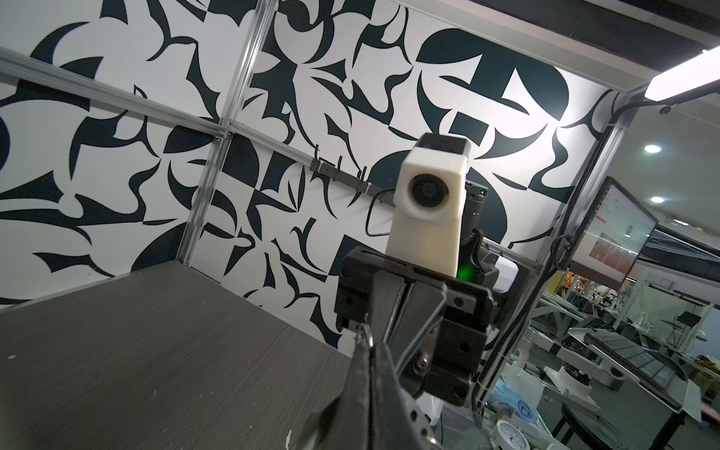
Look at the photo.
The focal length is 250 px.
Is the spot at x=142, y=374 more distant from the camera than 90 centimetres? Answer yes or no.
No
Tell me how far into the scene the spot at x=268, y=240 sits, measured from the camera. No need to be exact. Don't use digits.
Eighty-two centimetres
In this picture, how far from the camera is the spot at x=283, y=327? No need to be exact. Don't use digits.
Seventy-three centimetres
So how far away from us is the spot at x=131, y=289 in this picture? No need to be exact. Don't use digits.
Sixty-two centimetres
